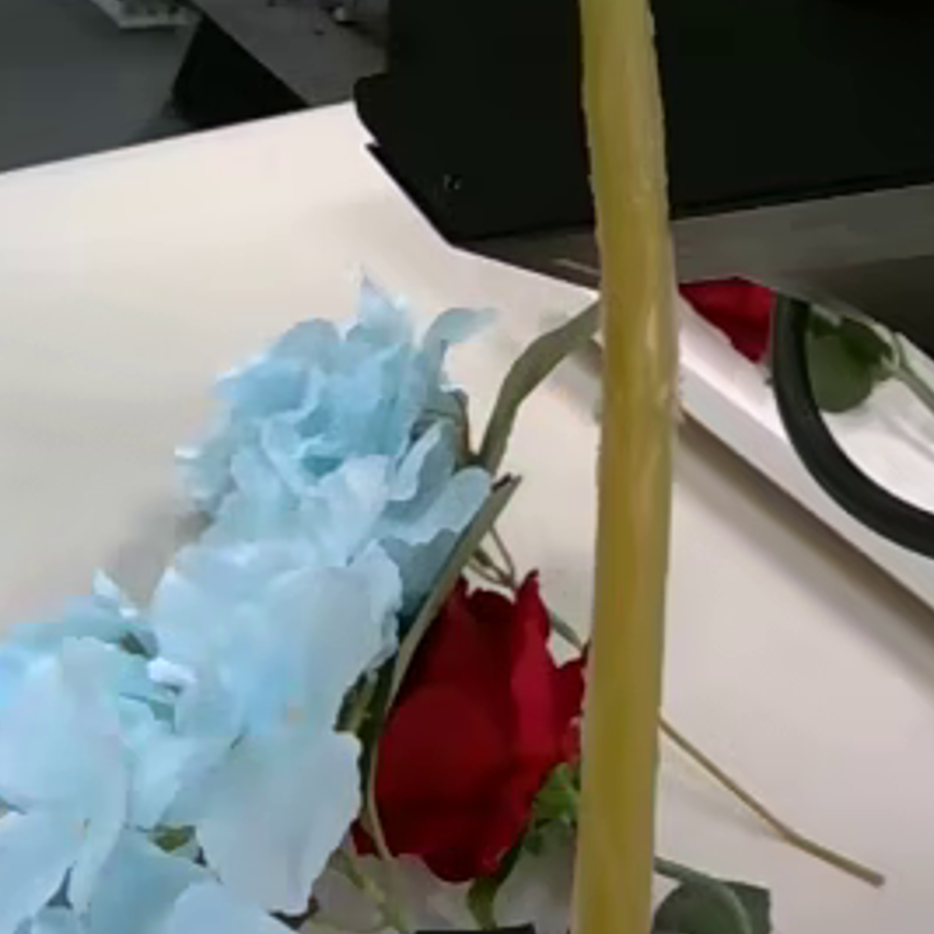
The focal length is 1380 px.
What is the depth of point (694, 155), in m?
0.110
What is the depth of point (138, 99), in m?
2.355
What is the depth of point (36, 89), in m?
2.232
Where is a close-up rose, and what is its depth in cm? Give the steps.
Position in the image: (487, 711)
Edges: (421, 857), (544, 610)
Size in pixels = sqrt((544 - 421)^2 + (857 - 610)^2) = 276 px
Real size: about 7.5 cm
Depth = focal length * real size / size in pixels = 1380 * 7.5 / 276 = 37.5 cm
